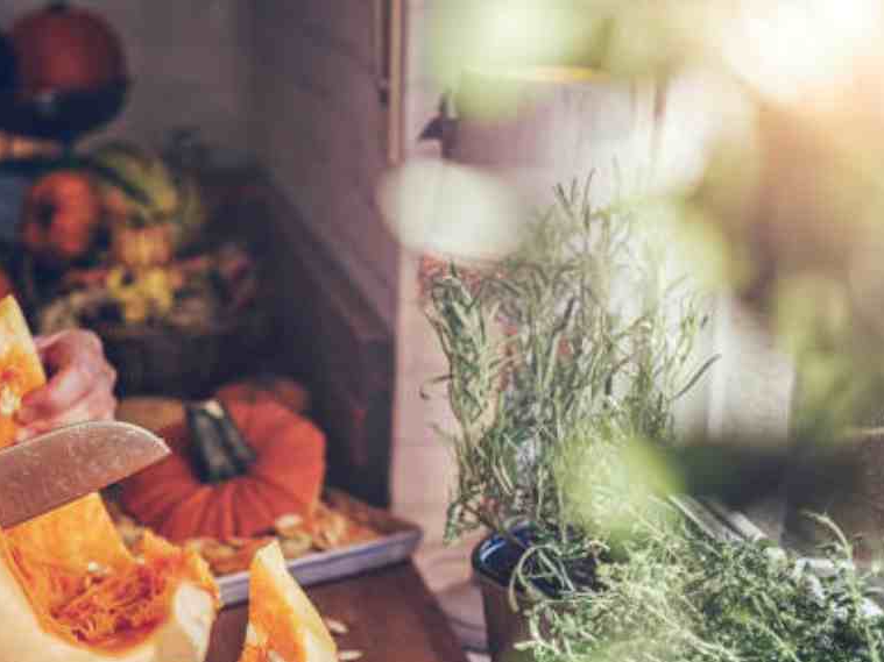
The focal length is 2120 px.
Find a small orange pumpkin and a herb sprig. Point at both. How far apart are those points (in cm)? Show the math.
Small orange pumpkin: pixel (234, 496), depth ≈ 180.1 cm
Herb sprig: pixel (558, 369), depth ≈ 137.8 cm
Offset across the image ≈ 22.7 cm
Depth offset = 180.1 - 137.8 = 42.3 cm
Straight-line distance = sqrt(offset across the image^2 + depth offset^2) = sqrt(22.7^2 + 42.3^2) = 48.0 cm
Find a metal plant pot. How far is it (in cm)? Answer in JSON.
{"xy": [502, 621], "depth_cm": 139.2}
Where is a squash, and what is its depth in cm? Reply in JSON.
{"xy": [35, 566], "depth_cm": 149.6}
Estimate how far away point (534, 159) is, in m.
1.536
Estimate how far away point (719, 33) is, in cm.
154.9
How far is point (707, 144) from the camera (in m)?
1.568
